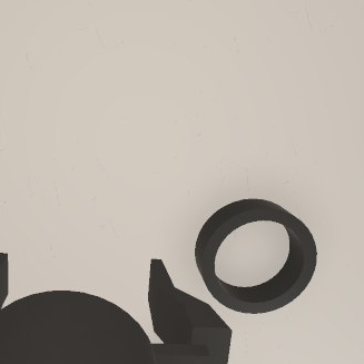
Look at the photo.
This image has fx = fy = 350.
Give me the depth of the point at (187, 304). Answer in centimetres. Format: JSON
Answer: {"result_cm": 13.6}
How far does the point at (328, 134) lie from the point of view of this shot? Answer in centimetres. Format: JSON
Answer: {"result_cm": 32.3}
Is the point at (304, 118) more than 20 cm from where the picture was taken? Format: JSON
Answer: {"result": true}
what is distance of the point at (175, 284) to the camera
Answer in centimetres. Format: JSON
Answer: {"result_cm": 33.5}
